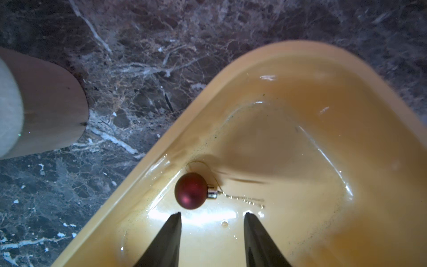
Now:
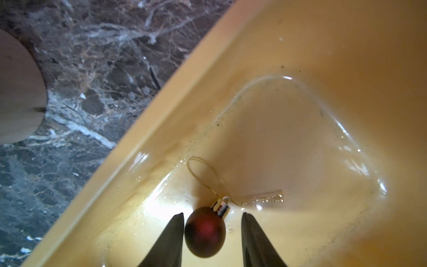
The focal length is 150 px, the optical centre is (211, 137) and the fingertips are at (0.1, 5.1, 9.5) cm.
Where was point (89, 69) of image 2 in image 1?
[120, 94]
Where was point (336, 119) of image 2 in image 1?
[308, 135]
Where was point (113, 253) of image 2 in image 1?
[129, 239]
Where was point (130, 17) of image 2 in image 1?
[152, 58]
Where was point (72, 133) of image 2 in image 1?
[104, 141]
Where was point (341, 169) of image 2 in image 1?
[316, 175]
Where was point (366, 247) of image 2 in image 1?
[338, 242]
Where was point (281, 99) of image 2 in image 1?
[264, 119]
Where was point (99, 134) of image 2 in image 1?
[125, 143]
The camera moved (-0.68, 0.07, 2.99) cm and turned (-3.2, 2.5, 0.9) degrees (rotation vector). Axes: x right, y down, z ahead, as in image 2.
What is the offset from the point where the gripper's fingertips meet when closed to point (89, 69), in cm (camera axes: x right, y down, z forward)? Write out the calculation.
Match in image 1: (120, 94)
Lens distortion: small
With the camera's turn undone = (120, 94) rotated by (3.2, -2.5, -0.9) degrees = (108, 85)
Parallax in x = 108 - 89 = 19 px
Pixels from centre = 108 - 211 = -103 px
Depth = (focal length * move right - pixels from centre * move ahead) / parallax = (150 * (-0.68) - (-103) * 2.99) / 19 = (-102 - (-307.97)) / 19 = 205.97 / 19 = 10.8 cm
Right of the camera ~ -8.8 cm
Down from the camera ~ -4.6 cm
Offset = (right, down, depth) - fingertips = (-8.8, -4.6, 10.8) - (0.1, 5.1, 9.5) = (-8.9, -9.7, 1.3) cm
Would the fingertips close on that exact spot? no
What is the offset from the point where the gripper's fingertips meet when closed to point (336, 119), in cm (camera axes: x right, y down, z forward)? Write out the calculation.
Match in image 1: (308, 135)
Lens distortion: small
With the camera's turn undone = (308, 135) rotated by (3.2, -2.5, -0.9) degrees = (299, 125)
Parallax in x = 299 - 336 = -37 px
Pixels from centre = 299 - 211 = 88 px
Depth = (focal length * move right - pixels from centre * move ahead) / parallax = (150 * (-0.68) - 88 * 2.99) / (-37) = (-102 - 263.12) / (-37) = -365.12 / (-37) = 9.9 cm
Right of the camera = (x - centre x) * depth / focal length = (336 - 211) * 9.9 / 150 = 8.2 cm
Down from the camera = (y - centre y) * depth / focal length = (119 - 137) * 9.9 / 150 = -1.2 cm
Offset = (right, down, depth) - fingertips = (8.2, -1.2, 9.9) - (0.1, 5.1, 9.5) = (8.1, -6.3, 0.4) cm
Would the fingertips close on that exact spot? no
